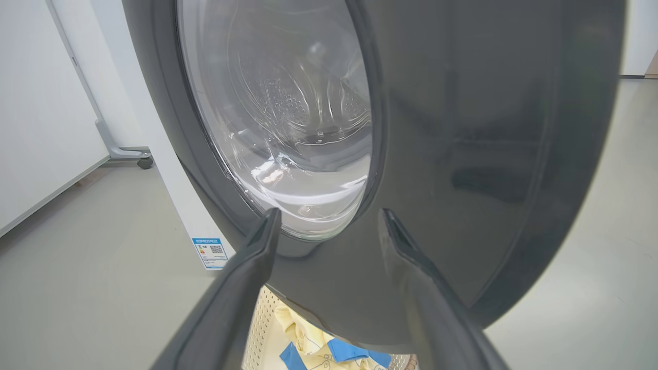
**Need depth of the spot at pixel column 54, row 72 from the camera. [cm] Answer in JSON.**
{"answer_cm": 85.0}

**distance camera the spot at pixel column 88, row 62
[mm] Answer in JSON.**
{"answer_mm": 924}

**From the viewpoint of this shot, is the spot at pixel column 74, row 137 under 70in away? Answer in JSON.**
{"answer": true}

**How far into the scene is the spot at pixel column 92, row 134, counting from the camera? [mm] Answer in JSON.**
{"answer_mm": 1011}

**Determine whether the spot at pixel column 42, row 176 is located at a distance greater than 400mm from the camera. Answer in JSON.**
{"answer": true}

